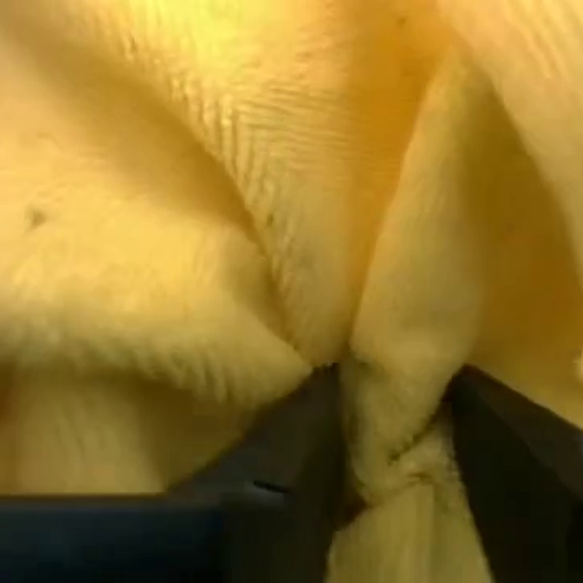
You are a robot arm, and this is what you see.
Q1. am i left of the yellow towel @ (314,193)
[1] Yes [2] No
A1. 2

